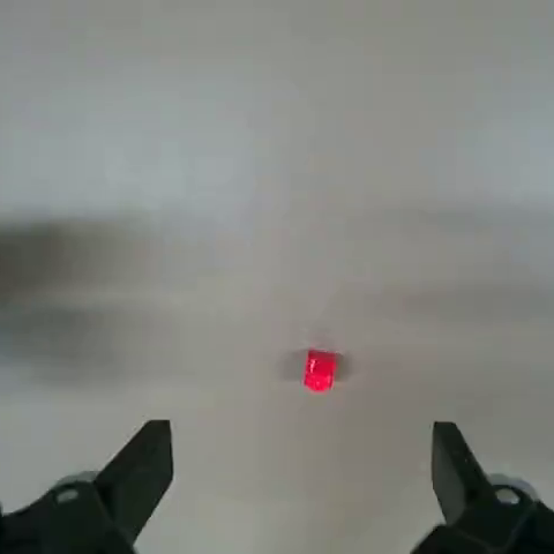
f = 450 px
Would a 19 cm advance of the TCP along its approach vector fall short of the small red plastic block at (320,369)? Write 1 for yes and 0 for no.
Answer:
1
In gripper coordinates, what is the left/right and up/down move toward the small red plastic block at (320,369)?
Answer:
0.7 cm to the left, 9.2 cm down
